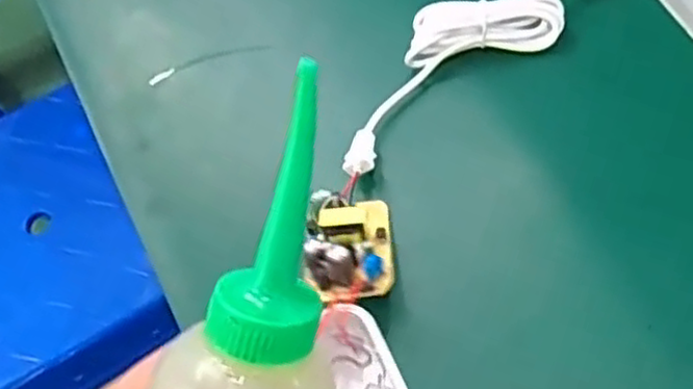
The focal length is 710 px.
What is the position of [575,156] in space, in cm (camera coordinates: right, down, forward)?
(11.7, -2.0, 35.3)

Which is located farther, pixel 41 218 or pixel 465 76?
pixel 41 218

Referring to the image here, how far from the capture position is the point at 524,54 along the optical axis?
0.375 m

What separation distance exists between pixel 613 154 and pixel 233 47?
0.212m

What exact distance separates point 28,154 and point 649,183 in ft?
2.158

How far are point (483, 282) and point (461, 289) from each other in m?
0.011

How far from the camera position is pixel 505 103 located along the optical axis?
0.367m

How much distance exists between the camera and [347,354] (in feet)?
1.035

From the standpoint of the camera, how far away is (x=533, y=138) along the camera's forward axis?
1.179ft

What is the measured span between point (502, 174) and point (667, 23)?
12.7 cm

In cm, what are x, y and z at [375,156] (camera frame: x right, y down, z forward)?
(1.6, -1.8, 35.5)

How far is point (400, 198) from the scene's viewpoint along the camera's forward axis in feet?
1.161

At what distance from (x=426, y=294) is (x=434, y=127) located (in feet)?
0.287

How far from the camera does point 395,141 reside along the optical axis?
1.195 feet

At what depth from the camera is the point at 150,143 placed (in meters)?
0.394

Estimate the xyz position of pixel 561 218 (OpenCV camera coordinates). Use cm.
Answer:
(10.7, 1.2, 34.2)

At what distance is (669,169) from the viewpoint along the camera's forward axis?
33.9 centimetres

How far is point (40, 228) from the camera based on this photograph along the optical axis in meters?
0.790

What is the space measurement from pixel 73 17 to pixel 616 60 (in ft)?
0.981

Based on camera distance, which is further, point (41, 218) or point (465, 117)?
point (41, 218)
